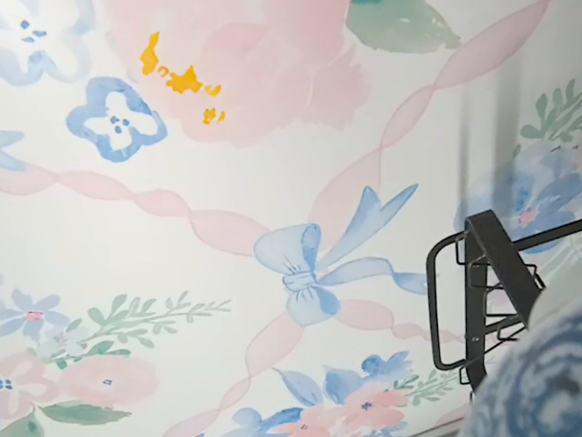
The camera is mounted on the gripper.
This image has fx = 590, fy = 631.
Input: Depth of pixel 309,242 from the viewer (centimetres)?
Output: 52.9
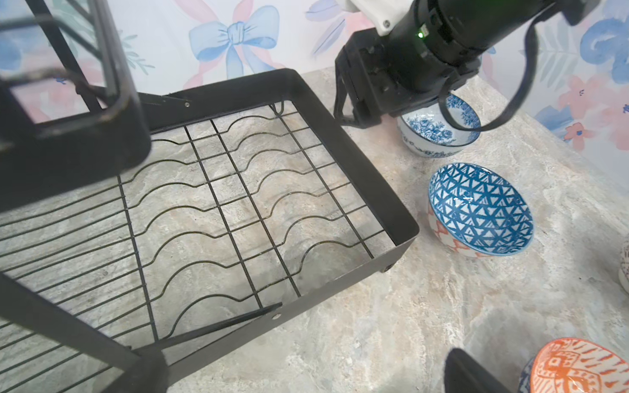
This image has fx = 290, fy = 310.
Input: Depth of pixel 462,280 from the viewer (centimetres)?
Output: 33.5
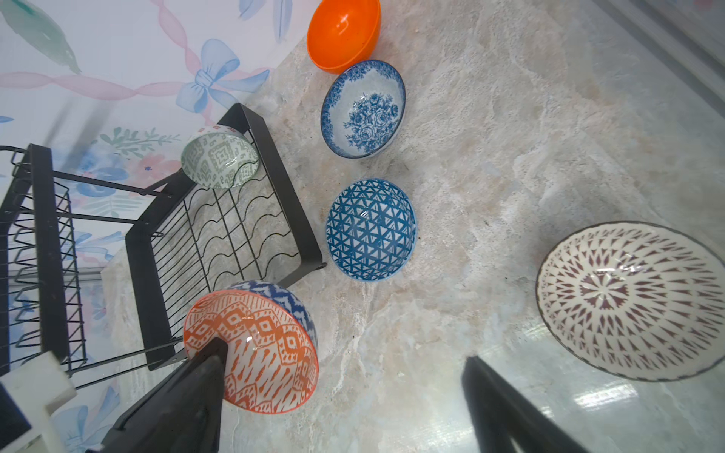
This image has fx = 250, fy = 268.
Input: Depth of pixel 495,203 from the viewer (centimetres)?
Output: 29.4
